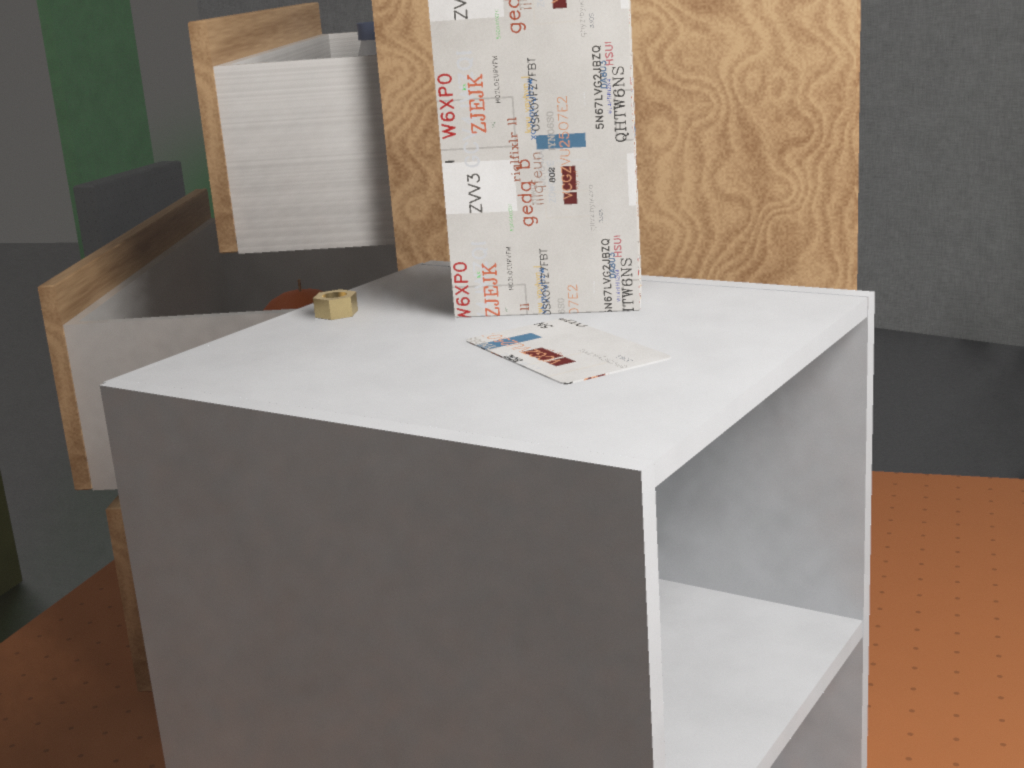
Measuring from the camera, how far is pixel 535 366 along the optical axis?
0.54 metres

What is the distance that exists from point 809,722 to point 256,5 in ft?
18.22

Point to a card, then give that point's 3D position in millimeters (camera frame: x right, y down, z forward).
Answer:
(567, 350), at (24, -14, 563)

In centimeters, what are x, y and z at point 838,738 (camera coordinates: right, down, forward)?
(17.4, 18.9, 69.7)

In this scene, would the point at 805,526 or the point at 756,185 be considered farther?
the point at 756,185

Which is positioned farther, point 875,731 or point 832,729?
point 875,731

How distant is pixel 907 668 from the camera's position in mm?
959

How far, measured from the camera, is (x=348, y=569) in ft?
1.69

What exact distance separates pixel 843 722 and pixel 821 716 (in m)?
0.01

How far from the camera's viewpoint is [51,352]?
0.90 meters

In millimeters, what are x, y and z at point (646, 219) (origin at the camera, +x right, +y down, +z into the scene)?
(86, -105, 836)

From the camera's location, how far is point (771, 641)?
654 mm

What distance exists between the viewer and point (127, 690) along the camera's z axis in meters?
1.01

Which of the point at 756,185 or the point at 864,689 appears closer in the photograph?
the point at 864,689

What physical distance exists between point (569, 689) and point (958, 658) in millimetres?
593

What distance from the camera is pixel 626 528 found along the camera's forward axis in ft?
1.43

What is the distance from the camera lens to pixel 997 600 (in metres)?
1.05

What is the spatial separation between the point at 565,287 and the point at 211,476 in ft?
0.62
